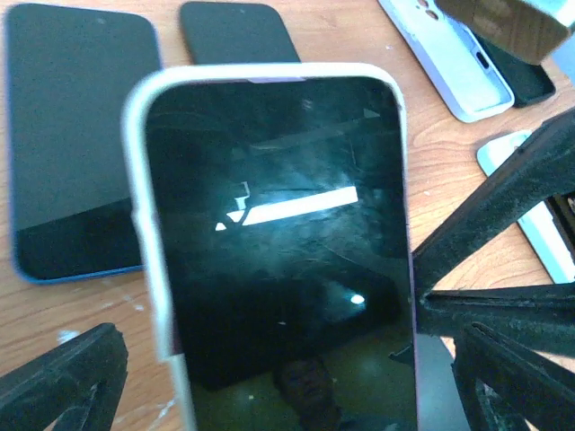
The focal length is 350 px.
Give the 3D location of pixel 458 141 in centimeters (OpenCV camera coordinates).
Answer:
(14.0, -6.1, 28.2)

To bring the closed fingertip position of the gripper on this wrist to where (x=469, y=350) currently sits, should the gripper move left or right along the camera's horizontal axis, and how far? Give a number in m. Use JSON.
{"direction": "right", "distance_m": 0.044}

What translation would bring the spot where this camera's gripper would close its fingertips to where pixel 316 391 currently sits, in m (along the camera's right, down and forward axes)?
(0.008, 0.016, 0.006)

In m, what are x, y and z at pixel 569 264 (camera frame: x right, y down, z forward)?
(0.214, 0.036, 0.261)

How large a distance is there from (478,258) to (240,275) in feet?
0.680

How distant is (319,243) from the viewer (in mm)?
98

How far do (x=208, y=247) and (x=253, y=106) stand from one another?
1.44 inches

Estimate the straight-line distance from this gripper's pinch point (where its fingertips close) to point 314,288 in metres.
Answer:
0.017

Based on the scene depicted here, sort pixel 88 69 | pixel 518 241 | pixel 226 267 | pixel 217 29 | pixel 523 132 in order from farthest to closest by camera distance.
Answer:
pixel 523 132 > pixel 518 241 > pixel 217 29 > pixel 88 69 > pixel 226 267

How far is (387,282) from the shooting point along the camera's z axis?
0.342ft

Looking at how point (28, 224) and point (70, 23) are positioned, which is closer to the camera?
point (28, 224)

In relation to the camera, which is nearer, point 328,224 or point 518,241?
point 328,224

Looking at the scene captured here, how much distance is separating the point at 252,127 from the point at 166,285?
0.144ft

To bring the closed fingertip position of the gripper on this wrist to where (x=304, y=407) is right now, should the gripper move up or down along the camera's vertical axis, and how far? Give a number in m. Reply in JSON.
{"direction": "down", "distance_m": 0.020}

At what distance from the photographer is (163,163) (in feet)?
0.269

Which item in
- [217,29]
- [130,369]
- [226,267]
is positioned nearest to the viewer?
[226,267]

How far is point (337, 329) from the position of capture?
0.333 feet

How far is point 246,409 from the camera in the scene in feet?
0.312

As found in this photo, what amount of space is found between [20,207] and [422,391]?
8.13 inches

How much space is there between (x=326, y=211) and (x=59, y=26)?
0.597 ft

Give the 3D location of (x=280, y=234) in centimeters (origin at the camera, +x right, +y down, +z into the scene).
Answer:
(-0.1, 0.5, 9.4)

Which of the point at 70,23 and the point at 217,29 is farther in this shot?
the point at 217,29

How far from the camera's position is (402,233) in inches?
4.07

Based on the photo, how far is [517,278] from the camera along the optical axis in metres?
0.246

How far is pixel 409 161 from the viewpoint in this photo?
0.251 meters

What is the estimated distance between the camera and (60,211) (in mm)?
149

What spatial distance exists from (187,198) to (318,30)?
0.785 feet
